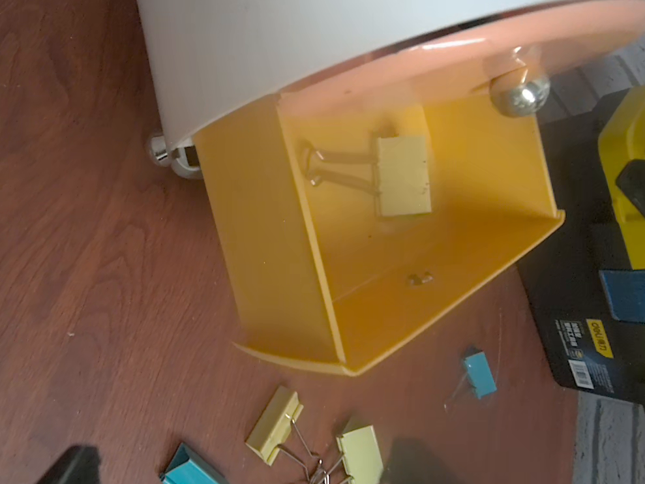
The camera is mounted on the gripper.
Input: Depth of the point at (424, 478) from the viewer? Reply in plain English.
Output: The picture puts the point at (424, 478) at a depth of 8.9cm.
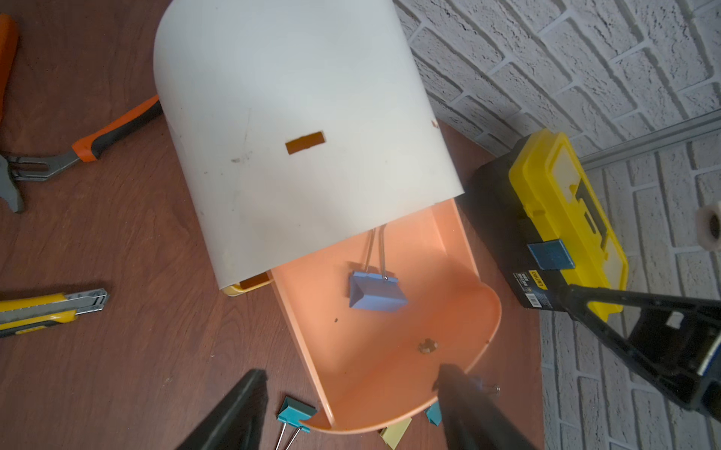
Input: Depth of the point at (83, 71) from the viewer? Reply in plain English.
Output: The picture puts the point at (83, 71) at a depth of 29.4cm.
